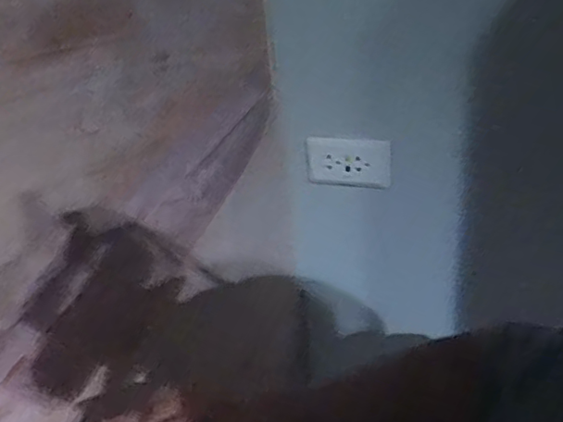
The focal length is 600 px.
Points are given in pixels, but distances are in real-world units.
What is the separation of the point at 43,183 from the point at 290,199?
0.494 meters

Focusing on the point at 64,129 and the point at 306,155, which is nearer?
the point at 64,129

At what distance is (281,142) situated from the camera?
81.3 cm

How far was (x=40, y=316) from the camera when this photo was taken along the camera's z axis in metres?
0.417

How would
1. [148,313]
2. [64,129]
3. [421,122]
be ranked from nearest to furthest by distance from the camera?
1. [64,129]
2. [148,313]
3. [421,122]

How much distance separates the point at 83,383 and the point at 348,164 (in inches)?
18.23

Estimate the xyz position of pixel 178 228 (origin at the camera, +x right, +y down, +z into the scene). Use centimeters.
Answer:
(-10.0, 1.7, 57.9)

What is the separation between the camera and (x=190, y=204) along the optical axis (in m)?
0.596

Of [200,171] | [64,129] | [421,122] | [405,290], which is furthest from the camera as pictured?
[405,290]

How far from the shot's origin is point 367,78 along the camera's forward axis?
66.9 cm

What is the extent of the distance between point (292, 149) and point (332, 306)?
27.9 centimetres

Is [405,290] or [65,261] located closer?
[65,261]

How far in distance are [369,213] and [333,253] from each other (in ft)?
0.311

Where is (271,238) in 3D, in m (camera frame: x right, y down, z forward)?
(-0.015, 0.041, 0.909)

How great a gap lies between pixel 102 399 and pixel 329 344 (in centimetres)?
53.2

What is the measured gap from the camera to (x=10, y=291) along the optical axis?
15.12 inches

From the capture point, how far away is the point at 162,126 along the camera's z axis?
541 millimetres

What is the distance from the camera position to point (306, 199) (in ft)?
2.831

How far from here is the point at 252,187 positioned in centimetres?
86.5

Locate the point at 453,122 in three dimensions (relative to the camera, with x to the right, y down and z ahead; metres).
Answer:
(0.205, -0.105, 0.710)

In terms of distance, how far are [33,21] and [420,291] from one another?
2.255 ft

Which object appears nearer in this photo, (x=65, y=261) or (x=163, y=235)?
(x=65, y=261)

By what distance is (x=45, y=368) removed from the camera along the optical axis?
428 mm
